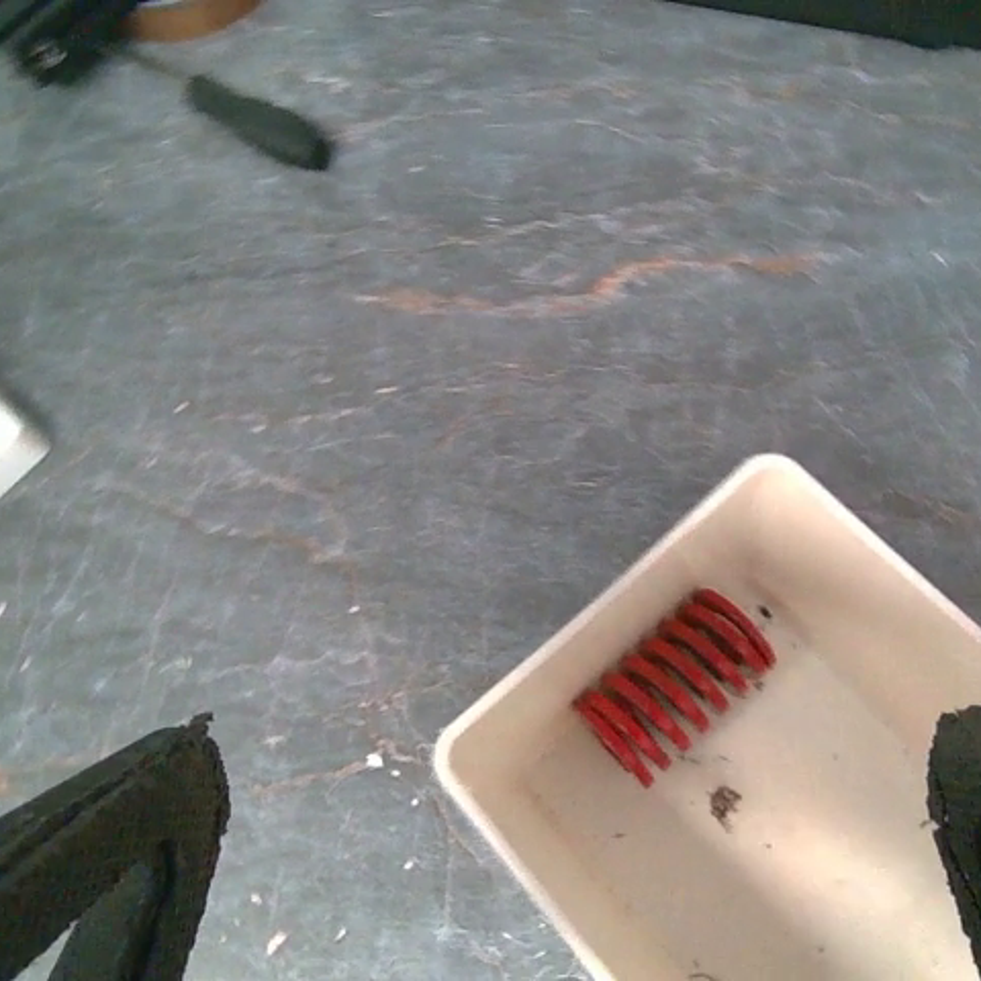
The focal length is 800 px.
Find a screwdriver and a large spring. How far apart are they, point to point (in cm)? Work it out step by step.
Screwdriver: at (260, 123), depth ≈ 32.3 cm
Large spring: at (706, 644), depth ≈ 21.2 cm
Gap across the image ≈ 24.9 cm
Depth gap = 32.3 - 21.2 = 11.1 cm
Total distance = sqrt(gap across the image^2 + depth gap^2) = sqrt(24.9^2 + 11.1^2) = 27.3 cm
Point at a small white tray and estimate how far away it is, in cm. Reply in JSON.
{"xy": [820, 879], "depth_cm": 21.6}
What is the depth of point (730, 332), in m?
0.284
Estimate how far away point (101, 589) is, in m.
0.265
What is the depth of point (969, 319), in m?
0.279
